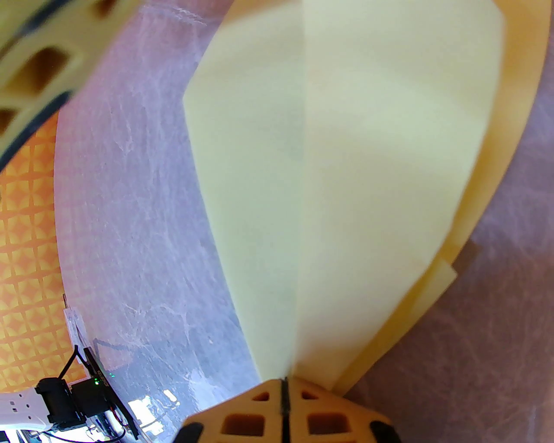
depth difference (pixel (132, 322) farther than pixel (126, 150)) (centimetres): 3
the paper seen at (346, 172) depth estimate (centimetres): 7
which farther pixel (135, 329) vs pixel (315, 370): pixel (135, 329)
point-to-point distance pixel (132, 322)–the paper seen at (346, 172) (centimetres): 18
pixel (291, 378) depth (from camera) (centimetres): 8
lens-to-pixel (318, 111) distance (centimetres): 7
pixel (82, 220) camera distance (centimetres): 24
